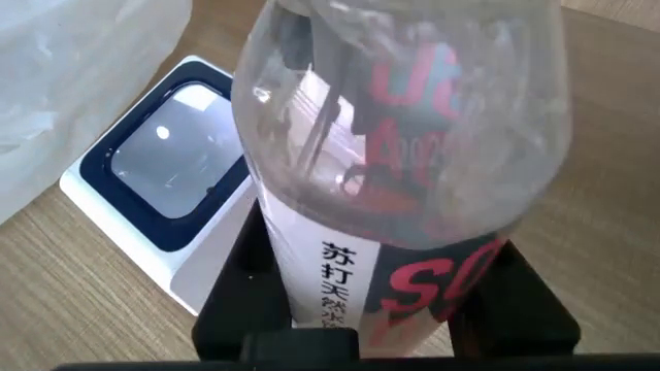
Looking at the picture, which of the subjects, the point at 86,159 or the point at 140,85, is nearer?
the point at 86,159

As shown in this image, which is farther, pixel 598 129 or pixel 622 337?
pixel 598 129

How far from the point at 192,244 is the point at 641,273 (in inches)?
9.56

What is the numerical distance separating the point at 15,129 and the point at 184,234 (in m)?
0.17

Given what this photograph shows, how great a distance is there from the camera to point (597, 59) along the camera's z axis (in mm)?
280

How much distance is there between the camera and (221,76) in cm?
19.3

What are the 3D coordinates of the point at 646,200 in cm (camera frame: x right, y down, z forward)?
(20.3, 1.0, 21.1)

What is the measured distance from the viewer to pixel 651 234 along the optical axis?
19.9 cm

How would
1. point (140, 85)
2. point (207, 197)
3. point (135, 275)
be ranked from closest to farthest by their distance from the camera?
point (207, 197), point (135, 275), point (140, 85)

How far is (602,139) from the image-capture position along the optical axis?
0.782 feet

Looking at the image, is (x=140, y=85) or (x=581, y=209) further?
(x=140, y=85)

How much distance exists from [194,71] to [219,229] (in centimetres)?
10.1

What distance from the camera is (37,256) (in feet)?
0.70

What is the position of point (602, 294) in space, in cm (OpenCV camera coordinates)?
(15.2, 6.1, 18.3)

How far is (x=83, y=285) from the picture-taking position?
0.20m

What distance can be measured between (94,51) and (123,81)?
31mm

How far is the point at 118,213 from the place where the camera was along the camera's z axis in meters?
0.16

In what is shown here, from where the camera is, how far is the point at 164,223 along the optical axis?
15.5 cm

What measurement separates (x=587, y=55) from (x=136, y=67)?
0.38m

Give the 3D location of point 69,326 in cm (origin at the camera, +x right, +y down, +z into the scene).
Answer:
(-14.9, 8.2, 19.1)

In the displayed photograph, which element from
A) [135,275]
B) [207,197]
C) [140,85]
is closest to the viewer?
[207,197]

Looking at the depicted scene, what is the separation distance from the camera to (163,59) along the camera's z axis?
0.28 m

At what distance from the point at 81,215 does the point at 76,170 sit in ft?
0.23
